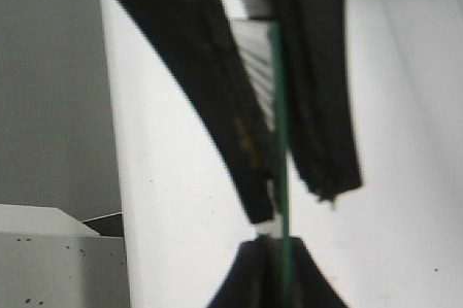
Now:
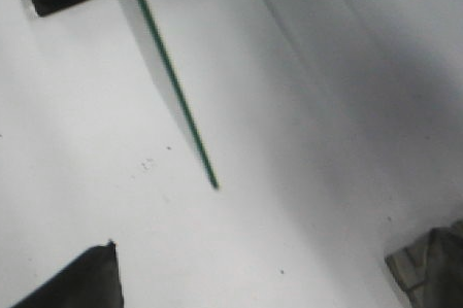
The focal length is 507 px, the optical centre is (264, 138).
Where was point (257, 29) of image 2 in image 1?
[451, 39]
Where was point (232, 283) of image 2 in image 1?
[388, 268]
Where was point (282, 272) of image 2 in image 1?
[436, 270]
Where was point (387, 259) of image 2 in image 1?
out of view
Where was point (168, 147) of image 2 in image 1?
hidden
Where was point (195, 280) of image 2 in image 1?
[354, 256]
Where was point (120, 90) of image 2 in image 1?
hidden
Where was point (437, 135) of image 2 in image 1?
out of view
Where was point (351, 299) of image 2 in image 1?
out of view
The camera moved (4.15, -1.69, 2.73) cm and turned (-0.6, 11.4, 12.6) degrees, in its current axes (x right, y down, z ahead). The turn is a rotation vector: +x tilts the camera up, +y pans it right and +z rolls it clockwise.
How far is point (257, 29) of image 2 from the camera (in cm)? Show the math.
Same point in image 1: (451, 39)
Lens distortion: small
Without the rotation = (451, 39) rotated by (0.6, -11.4, -12.6) degrees = (319, 12)
Disparity in x = 319 - 257 = 62 px
Pixels from centre = 319 - 264 = 55 px
Depth = (focal length * move right - pixels from centre * move ahead) / disparity = (507 * 4.15 - 55 * 2.73) / 62 = (2104.05 - 150.15) / 62 = 1953.9 / 62 = 31.5 cm
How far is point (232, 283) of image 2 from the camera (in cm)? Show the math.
Same point in image 1: (388, 268)
Lens distortion: small
Without the rotation = (388, 268) rotated by (0.6, -11.4, -12.6) degrees = (309, 240)
Disparity in x = 309 - 232 = 77 px
Pixels from centre = 309 - 264 = 45 px
Depth = (focal length * move right - pixels from centre * move ahead) / disparity = (507 * 4.15 - 45 * 2.73) / 77 = (2104.05 - 122.85) / 77 = 1981.2 / 77 = 25.7 cm
